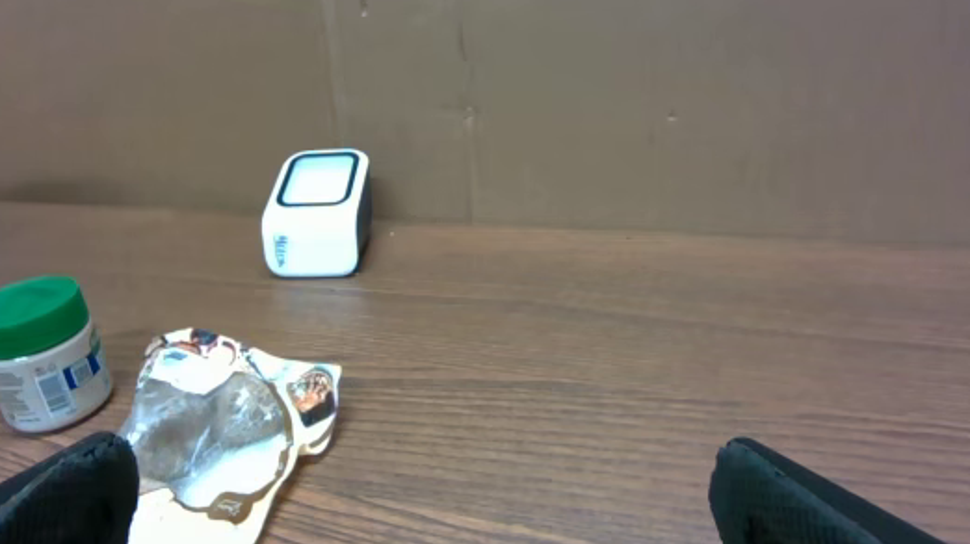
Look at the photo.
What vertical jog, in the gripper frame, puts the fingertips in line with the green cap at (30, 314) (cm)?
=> down: 12.2 cm
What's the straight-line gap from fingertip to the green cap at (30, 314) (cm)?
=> 37.0 cm
